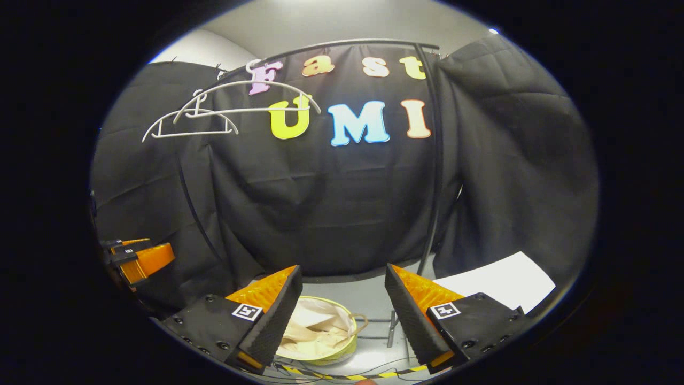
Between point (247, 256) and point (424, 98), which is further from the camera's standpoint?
point (247, 256)

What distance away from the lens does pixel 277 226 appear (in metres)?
1.042

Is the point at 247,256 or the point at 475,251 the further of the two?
the point at 247,256

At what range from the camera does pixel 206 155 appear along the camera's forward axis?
89.4cm

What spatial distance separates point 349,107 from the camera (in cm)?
89.4

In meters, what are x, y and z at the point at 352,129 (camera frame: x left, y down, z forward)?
(-0.053, -0.447, 0.929)

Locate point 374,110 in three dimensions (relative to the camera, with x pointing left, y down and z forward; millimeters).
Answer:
(-187, -577, 889)

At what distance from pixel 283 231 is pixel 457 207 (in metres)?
1.189

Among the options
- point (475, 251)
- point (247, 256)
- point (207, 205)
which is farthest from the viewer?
point (247, 256)

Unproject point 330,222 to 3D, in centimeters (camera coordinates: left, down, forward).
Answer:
(8.2, 18.4, 107.3)

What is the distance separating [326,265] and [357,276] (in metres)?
0.318

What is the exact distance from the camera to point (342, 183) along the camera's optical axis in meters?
1.008

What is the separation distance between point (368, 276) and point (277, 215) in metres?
0.939

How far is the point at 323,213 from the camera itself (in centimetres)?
104.9

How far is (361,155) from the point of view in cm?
97.0

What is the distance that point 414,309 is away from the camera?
7.2 cm

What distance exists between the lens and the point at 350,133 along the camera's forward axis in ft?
3.076

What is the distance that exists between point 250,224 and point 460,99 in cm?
163.7

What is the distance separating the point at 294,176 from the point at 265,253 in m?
0.663

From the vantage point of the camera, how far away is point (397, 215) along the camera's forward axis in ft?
3.610

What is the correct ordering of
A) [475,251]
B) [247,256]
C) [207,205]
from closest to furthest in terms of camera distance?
[475,251] → [207,205] → [247,256]

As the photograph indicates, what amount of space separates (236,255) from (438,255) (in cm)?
157.3

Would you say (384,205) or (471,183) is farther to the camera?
(384,205)
